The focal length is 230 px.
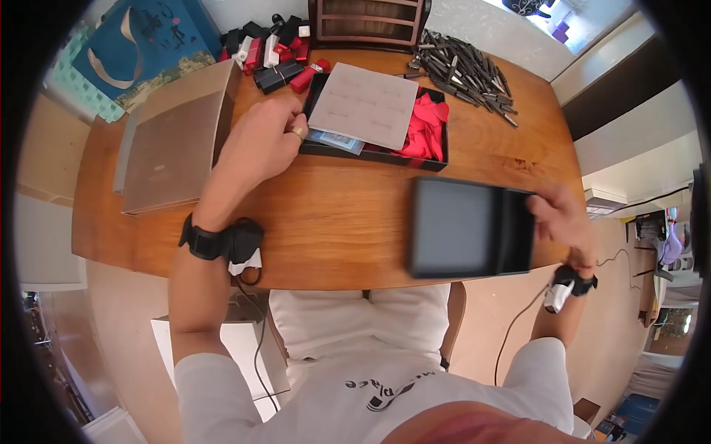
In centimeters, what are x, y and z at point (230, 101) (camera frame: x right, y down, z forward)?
(-21.4, -19.3, 28.3)

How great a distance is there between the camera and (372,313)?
0.444m

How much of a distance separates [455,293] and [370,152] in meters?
0.471

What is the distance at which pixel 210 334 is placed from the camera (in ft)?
0.771

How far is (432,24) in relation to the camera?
32.8 centimetres

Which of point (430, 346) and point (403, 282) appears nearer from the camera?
point (403, 282)

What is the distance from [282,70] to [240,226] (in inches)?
10.30

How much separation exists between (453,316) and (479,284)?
564 millimetres

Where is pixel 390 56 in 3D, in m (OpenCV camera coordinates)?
(0.051, -0.308, 0.341)

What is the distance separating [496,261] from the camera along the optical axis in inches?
10.63

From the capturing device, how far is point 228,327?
16.69 inches

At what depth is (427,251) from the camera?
282mm

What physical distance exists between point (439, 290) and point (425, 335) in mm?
112

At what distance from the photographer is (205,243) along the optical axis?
0.652 feet

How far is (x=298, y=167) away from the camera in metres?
0.308

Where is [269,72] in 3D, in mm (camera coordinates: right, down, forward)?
(-156, -248, 294)

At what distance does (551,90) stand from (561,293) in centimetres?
57.0

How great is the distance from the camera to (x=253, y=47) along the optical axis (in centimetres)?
27.4

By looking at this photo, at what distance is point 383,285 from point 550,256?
0.279 metres

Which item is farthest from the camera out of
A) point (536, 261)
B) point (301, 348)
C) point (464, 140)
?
point (301, 348)

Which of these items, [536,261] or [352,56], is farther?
[352,56]

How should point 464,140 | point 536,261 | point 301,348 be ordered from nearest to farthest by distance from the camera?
1. point 536,261
2. point 464,140
3. point 301,348
